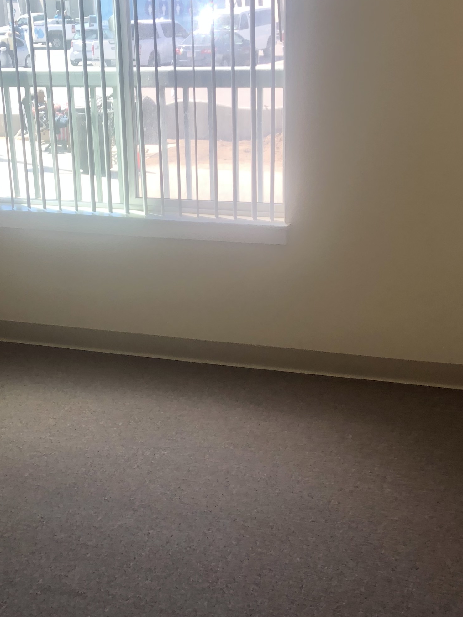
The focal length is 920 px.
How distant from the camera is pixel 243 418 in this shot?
3.47 m

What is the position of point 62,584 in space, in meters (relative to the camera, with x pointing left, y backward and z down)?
(0.46, -2.42, 0.75)

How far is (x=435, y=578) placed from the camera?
2.48 m

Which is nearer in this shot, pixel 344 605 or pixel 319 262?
pixel 344 605

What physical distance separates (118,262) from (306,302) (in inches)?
33.0

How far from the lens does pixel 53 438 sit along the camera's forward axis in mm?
3283

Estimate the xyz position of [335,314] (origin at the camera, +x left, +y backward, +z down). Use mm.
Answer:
(-419, -3808, 28)

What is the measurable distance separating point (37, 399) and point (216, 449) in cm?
85

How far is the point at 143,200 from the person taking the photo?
3.96 metres

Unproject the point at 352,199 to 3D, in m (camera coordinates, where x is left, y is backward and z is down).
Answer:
(-0.46, -3.67, -0.41)

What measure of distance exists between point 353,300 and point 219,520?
1.33 meters

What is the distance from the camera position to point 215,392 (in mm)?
3705

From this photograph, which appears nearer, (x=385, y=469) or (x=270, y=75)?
(x=385, y=469)

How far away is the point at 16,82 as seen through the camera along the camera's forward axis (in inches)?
157

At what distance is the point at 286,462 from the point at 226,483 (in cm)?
26

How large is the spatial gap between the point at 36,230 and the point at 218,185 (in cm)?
87

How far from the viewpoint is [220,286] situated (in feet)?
12.8

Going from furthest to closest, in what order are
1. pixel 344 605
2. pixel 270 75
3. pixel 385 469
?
pixel 270 75 → pixel 385 469 → pixel 344 605

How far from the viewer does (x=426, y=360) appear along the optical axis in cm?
376

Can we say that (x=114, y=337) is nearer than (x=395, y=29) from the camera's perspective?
No

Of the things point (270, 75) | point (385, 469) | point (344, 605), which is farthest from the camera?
point (270, 75)

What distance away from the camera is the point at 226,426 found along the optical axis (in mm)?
3398

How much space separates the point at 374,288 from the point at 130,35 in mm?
1388
